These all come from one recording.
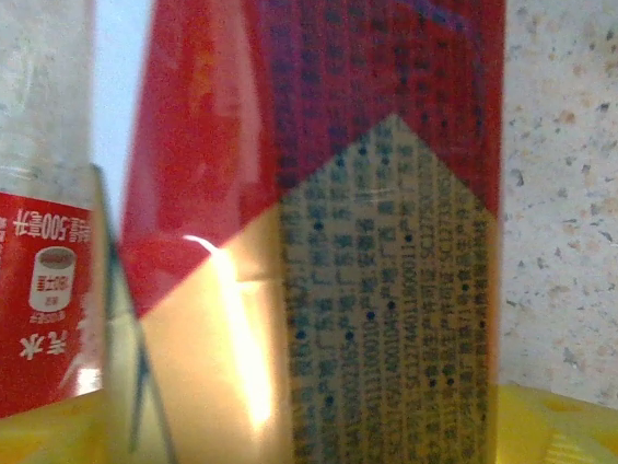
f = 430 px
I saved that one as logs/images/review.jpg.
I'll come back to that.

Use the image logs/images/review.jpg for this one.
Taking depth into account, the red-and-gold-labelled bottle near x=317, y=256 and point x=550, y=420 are 53 mm apart.
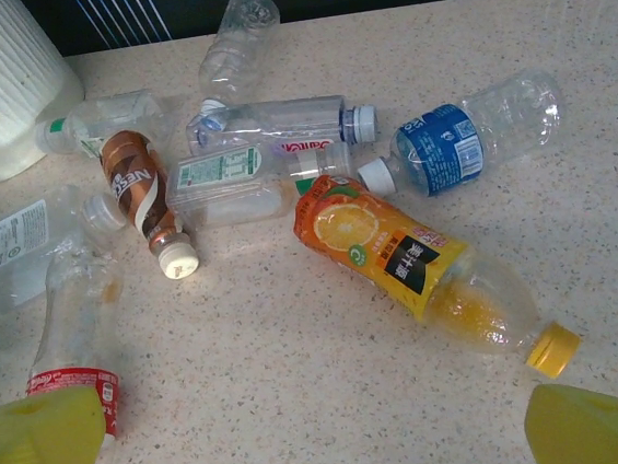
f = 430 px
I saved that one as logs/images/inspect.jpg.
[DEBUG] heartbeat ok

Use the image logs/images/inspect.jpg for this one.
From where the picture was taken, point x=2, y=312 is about 425 mm away.
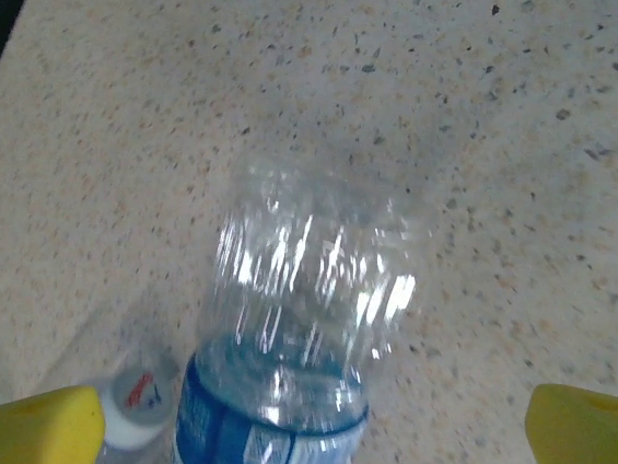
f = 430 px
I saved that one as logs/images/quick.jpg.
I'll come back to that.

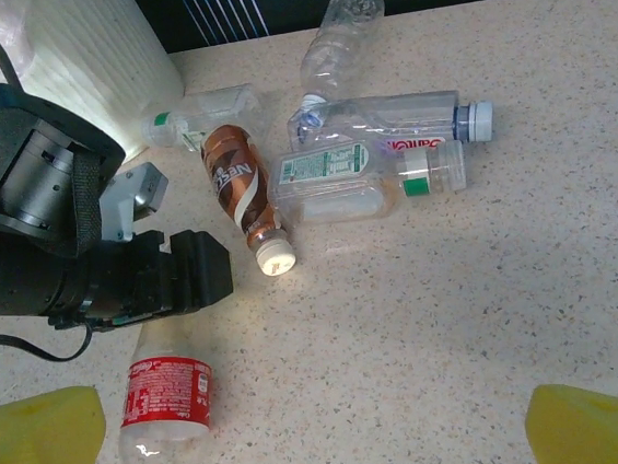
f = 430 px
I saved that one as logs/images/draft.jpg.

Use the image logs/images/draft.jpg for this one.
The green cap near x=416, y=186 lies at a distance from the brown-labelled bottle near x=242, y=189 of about 153 mm.
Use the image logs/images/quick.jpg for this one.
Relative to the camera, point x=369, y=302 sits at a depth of 166 mm.
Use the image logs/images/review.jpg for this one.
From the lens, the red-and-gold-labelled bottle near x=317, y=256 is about 54 mm away.
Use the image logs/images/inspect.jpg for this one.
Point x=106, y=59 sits 643 mm from the camera.
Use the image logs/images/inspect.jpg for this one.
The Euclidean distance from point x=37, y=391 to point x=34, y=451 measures 278 mm.
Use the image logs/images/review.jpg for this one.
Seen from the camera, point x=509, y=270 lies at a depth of 106 mm.
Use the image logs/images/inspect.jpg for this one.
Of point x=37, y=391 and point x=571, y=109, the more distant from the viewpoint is point x=571, y=109.
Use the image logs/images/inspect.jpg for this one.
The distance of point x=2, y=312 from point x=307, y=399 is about 335 mm.
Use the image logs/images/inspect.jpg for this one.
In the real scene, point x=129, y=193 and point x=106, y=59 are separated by 363 mm, point to point.
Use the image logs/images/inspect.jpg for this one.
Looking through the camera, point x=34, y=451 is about 70 mm away.
